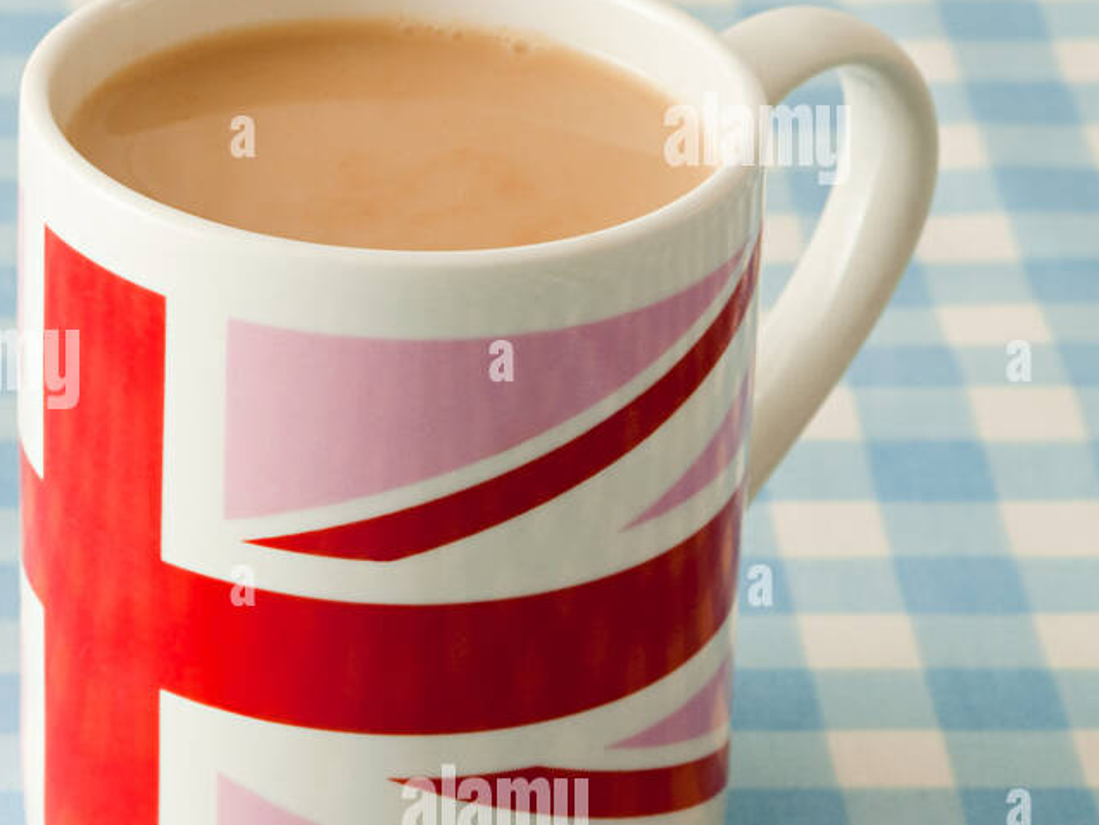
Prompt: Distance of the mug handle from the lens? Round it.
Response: ~46 cm.

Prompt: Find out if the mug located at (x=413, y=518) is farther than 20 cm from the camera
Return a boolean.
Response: True

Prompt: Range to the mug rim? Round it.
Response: ~39 cm.

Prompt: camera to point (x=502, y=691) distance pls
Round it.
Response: ~41 cm.

